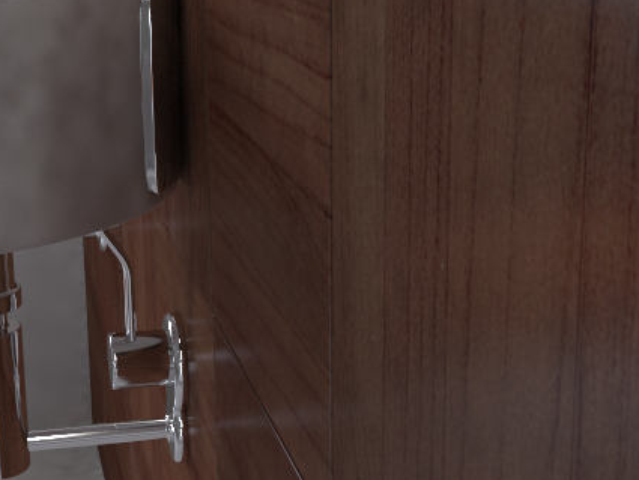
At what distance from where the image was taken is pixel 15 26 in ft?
2.66

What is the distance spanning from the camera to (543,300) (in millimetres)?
374

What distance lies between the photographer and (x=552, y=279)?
1.20 feet

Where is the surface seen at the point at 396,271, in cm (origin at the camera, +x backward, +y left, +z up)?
(-50, -3, -1)

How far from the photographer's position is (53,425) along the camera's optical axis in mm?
2259

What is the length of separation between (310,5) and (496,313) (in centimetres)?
23

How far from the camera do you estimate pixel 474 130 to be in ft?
1.36

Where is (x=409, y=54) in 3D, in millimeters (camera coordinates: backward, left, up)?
(-468, -31, 64)

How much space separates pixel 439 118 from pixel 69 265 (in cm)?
181

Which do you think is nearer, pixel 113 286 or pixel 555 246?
pixel 555 246

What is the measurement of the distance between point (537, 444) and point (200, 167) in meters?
0.57

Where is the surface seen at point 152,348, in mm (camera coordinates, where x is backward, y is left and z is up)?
(-1075, 135, -88)

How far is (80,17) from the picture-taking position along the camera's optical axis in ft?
2.77

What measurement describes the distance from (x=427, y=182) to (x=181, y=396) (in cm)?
64

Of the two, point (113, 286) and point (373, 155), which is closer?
point (373, 155)

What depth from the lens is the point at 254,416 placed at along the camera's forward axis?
80 centimetres

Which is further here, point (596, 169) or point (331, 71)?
point (331, 71)

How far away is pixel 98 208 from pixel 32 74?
108mm

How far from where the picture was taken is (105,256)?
5.68 feet

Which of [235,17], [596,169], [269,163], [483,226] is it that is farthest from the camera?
[235,17]

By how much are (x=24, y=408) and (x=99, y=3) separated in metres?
0.37

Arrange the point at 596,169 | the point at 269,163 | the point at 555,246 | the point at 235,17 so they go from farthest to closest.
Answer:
the point at 235,17 > the point at 269,163 > the point at 555,246 > the point at 596,169

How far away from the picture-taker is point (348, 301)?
1.88ft
